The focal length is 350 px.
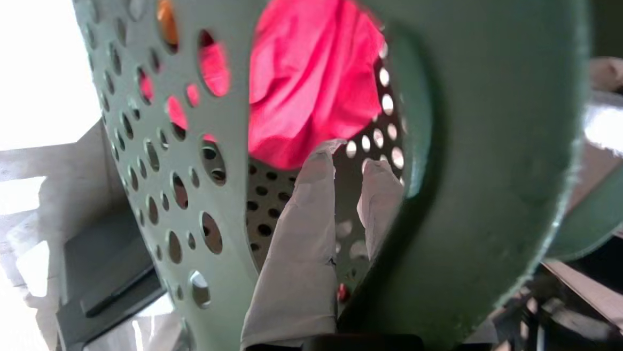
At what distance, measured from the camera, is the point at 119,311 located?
1.087ft

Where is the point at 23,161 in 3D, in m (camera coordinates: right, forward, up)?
(-0.365, 0.440, 0.018)

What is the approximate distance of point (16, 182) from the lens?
1.486 ft

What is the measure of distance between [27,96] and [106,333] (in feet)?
0.91

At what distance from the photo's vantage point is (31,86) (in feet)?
1.28

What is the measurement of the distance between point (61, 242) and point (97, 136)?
20.2cm

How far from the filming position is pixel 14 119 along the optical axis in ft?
1.32

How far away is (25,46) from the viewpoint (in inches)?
14.29

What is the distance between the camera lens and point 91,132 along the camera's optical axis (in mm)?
460

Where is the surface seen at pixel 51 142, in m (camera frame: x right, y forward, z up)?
(-0.330, 0.441, 0.042)

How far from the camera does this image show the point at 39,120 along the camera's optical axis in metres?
0.42

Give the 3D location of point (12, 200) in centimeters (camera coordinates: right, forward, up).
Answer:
(-40.1, 46.6, -3.4)

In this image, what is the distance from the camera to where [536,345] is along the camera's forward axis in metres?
0.49

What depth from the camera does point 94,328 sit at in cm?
33.4

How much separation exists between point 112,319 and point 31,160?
0.26m
